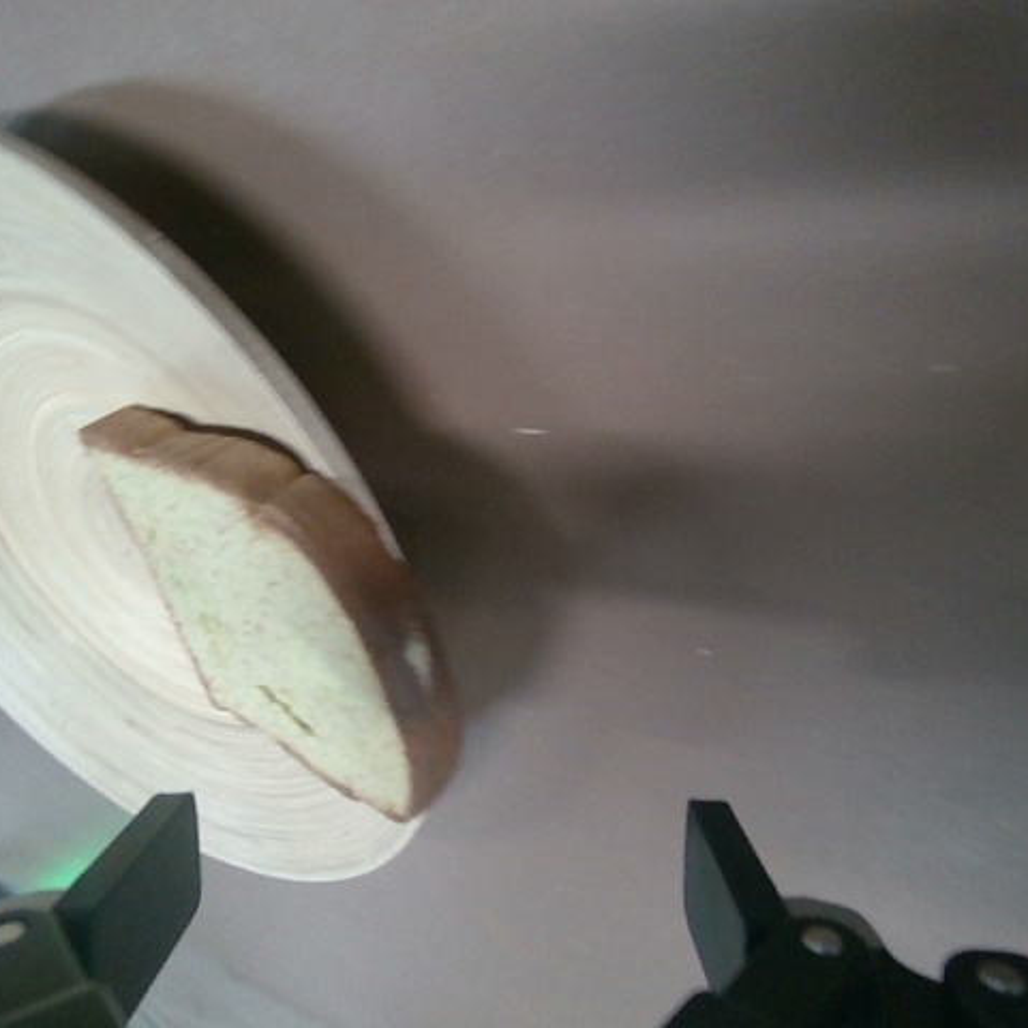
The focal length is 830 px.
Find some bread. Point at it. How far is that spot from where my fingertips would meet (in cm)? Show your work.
Where the fingertips would meet: at (449, 819), depth ≈ 16.4 cm
Bread: at (300, 622), depth ≈ 21.9 cm
Forward = object depth - fingertip depth = 21.9 - 16.4 = 5.5 cm
Right of the fingertips ≈ -4.3 cm
Down from the fingertips ≈ -3.2 cm
Straight-line distance = sqrt(forward^2 + right^2 + down^2) = sqrt(5.5^2 + (-4.3)^2 + (-3.2)^2) = 7.7 cm
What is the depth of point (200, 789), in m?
0.35
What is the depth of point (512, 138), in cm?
17.6
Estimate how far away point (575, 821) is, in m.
0.28
